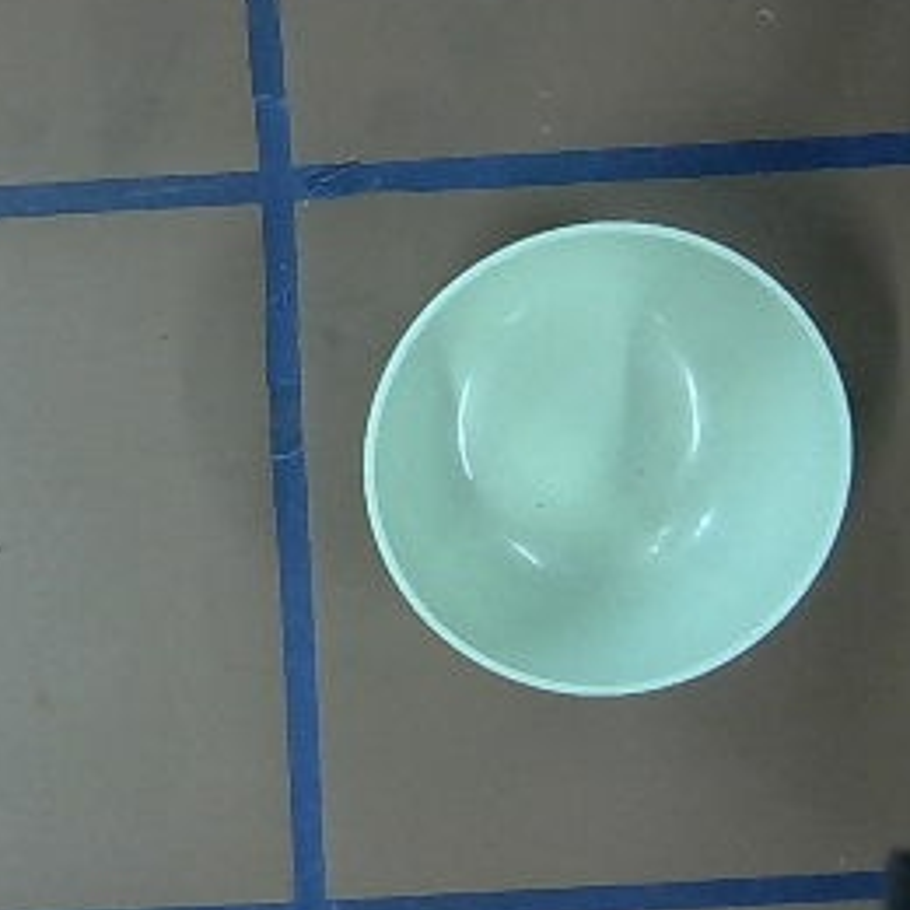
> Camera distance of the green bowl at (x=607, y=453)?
approx. 19.8 in
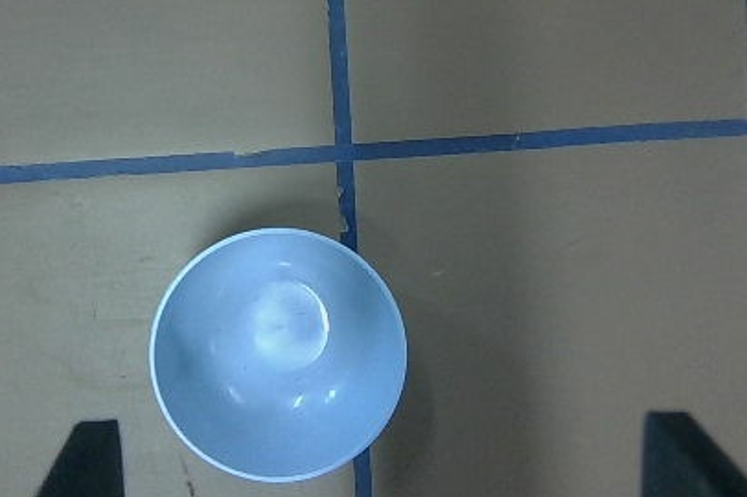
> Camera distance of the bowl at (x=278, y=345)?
approx. 19.9 in
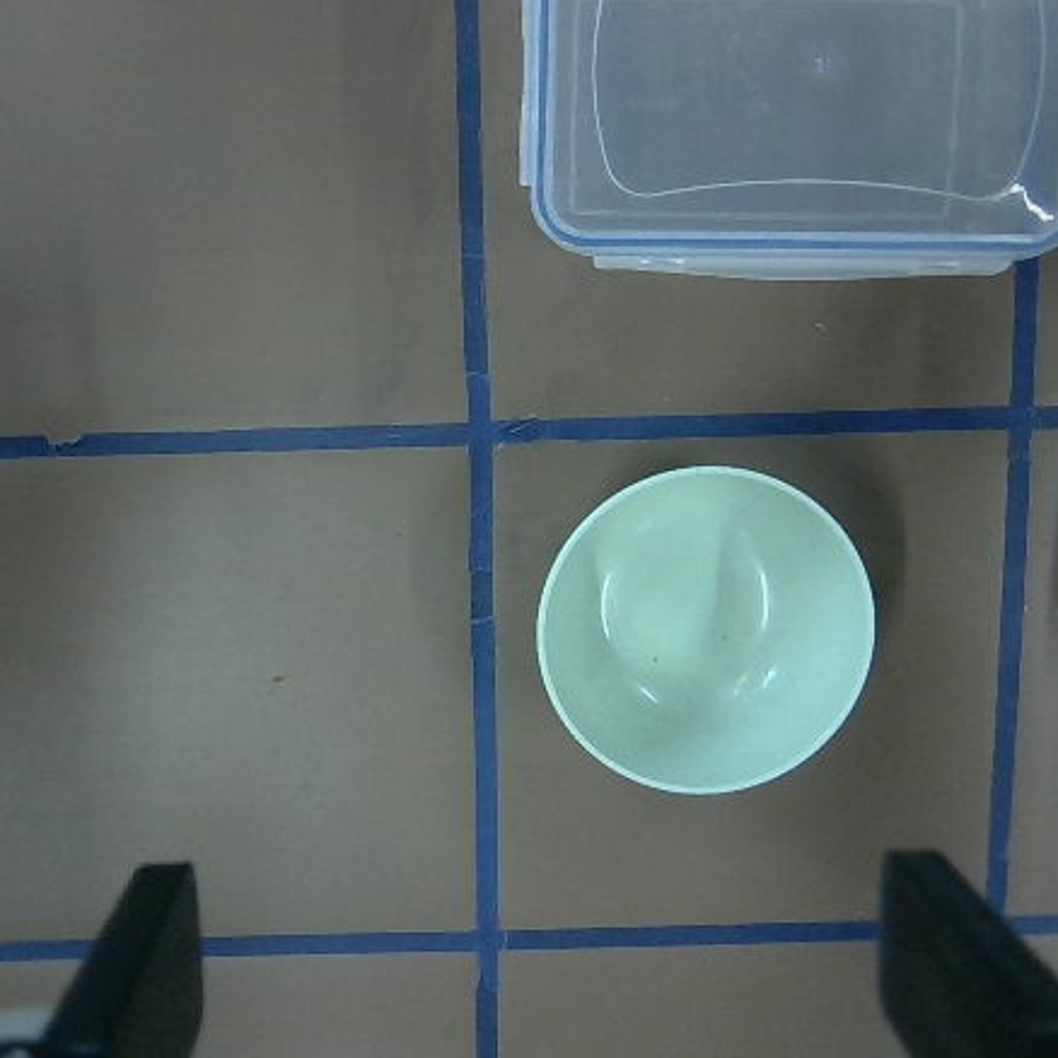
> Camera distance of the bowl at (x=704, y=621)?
approx. 19.7 in
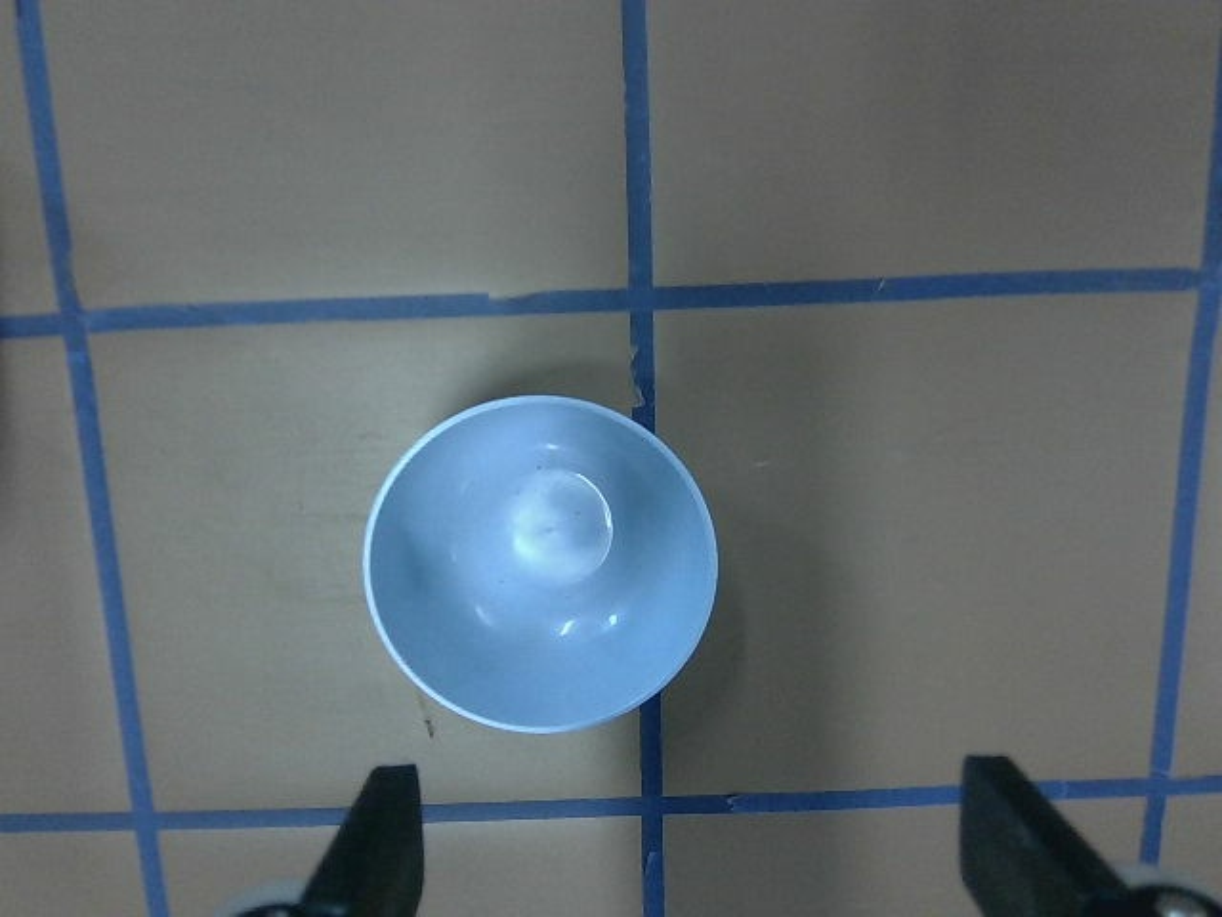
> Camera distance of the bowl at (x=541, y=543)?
approx. 15.6 in
